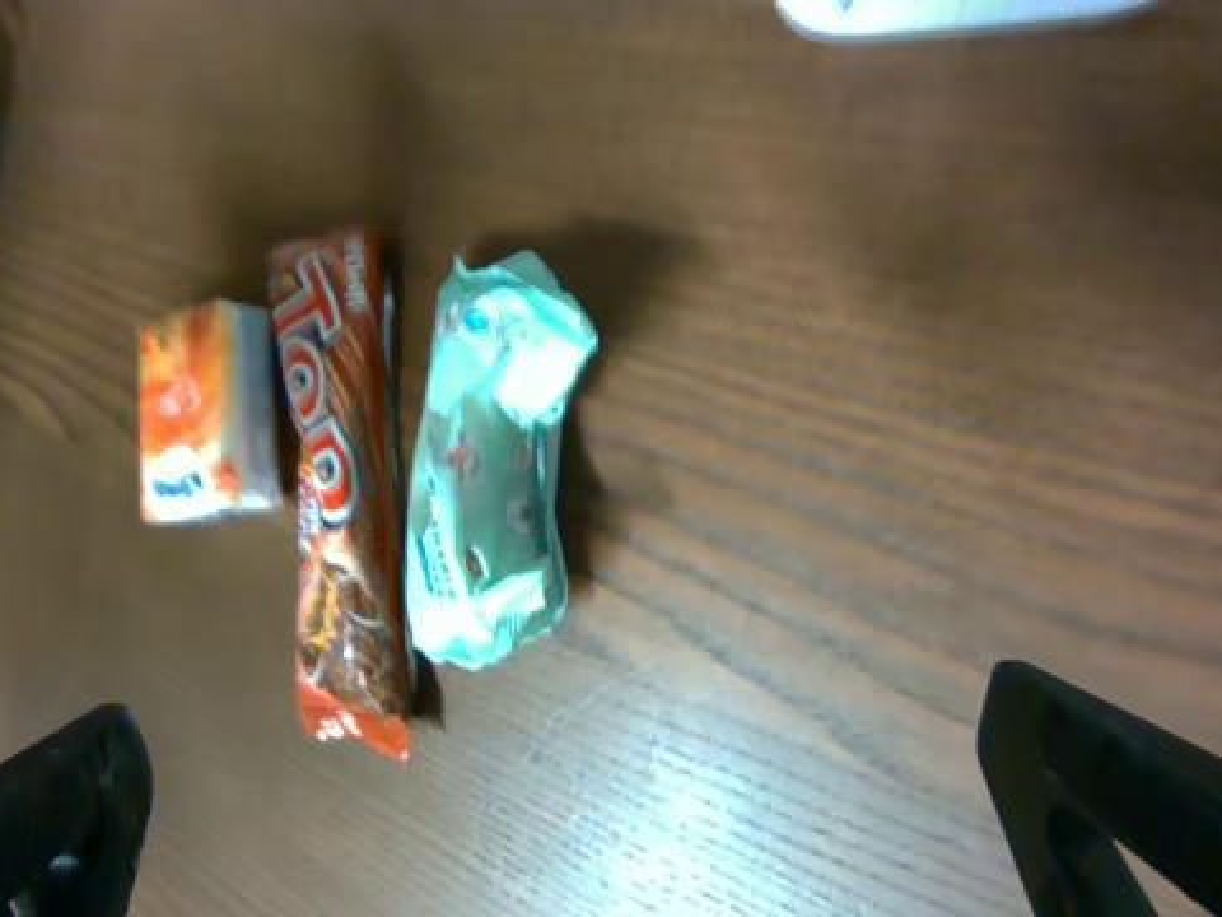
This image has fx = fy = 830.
Compute the real length of the mint-green packet at column 515, row 340. Round it.
0.12 metres
What is the depth value of the mint-green packet at column 515, row 340? Round it.
0.21 metres
